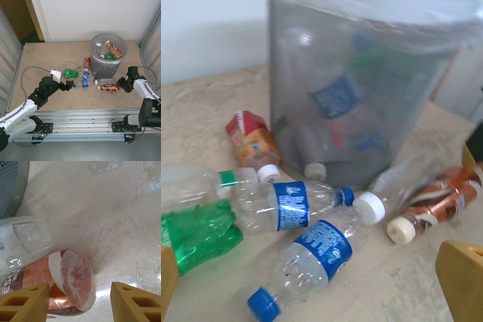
In terms of distance to the camera, which is greater: the blue-labelled bottle @ x=311, y=251 or pixel x=434, y=206?
Answer: Pixel x=434, y=206
what's the gap in depth from pixel x=311, y=309 to pixel x=480, y=142
Answer: 8.3 centimeters
From the camera, how far is pixel x=231, y=59?
Answer: 64.1 centimeters
Is it pixel x=481, y=155 or pixel x=346, y=98 that's farther from the camera?
Answer: Pixel x=481, y=155
Camera distance of pixel x=326, y=142?
Answer: 33.5 centimeters
How far is it from the blue-labelled bottle @ x=311, y=251 over to pixel x=481, y=155?
Answer: 25.9 centimeters
Quick check: how far is pixel x=346, y=98 from pixel x=311, y=309?
Answer: 22.7 centimeters
